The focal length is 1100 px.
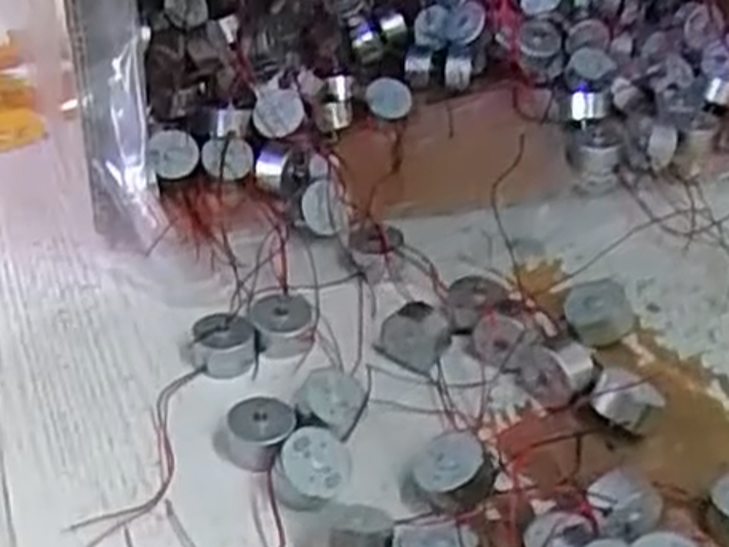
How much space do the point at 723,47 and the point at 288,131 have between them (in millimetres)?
249

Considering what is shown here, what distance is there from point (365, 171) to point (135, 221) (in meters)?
0.11

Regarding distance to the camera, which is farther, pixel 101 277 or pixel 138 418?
pixel 101 277

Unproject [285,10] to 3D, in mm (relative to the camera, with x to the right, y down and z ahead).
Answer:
(-41, -135, 566)

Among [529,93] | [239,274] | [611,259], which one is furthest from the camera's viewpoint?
[529,93]

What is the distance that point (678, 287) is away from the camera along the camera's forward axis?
469 mm

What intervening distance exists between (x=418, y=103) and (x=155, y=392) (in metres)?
0.24

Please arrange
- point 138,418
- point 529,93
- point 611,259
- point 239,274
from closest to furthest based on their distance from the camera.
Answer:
point 138,418 < point 239,274 < point 611,259 < point 529,93

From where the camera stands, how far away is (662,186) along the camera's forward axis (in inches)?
20.51

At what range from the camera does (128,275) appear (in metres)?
0.46

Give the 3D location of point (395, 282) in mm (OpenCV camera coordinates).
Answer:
(12, 4, 461)

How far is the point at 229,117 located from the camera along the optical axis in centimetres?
49.8

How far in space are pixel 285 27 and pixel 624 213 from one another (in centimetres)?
19.2

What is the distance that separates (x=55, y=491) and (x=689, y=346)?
246 millimetres

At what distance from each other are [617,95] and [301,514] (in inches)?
11.85

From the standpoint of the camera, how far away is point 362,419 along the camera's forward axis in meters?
0.38

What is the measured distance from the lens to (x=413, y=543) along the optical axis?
0.33 m

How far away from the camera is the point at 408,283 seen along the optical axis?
461 millimetres

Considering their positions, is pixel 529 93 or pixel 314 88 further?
pixel 529 93

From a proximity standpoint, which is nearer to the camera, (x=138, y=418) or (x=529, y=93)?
(x=138, y=418)

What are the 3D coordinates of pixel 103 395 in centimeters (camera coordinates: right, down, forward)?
(-9.6, 4.5, 39.9)

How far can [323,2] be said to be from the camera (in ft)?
1.87

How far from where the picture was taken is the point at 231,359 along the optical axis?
41.0 cm
